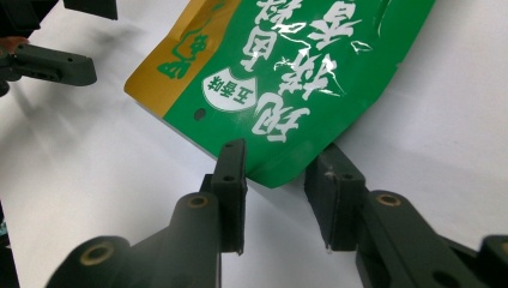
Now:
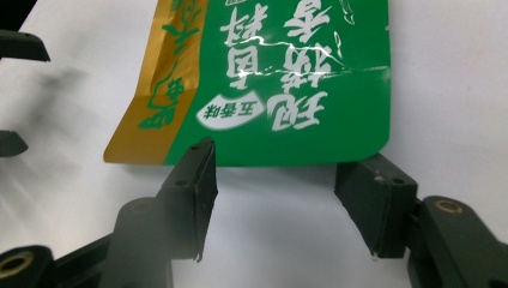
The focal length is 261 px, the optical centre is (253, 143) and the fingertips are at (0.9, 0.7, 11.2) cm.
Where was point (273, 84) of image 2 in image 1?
[348, 52]
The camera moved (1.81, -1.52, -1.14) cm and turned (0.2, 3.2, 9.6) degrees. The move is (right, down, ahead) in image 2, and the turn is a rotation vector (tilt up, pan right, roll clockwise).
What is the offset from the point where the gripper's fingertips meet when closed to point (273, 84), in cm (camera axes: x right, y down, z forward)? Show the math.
Same point in image 1: (348, 52)
Lens distortion: small
Corrected for the turn = (348, 52) rotated by (-0.2, -3.2, -9.6) degrees = (316, 41)
Disparity in x = 316 − 273 = 43 px
Pixels from centre = 316 − 253 = 63 px
Depth = (focal length × move right − pixels from centre × move ahead) ÷ disparity = (261 × 1.81 − 63 × (-1.14)) ÷ 43 = (472.41 − (-71.82)) ÷ 43 = 544.23 ÷ 43 = 12.7 cm
Right of the camera = (x − centre x) × depth ÷ focal length = (273 − 253) × 12.7 ÷ 261 = 1.0 cm
Down from the camera = (y − centre y) × depth ÷ focal length = (84 − 143) × 12.7 ÷ 261 = -2.9 cm
From the fingertips = (right, down, depth) − fingertips = (1.0, -2.9, 12.7) − (0.9, 0.7, 11.2) = (0.1, -3.6, 1.5) cm
Would the fingertips close on that exact spot? no
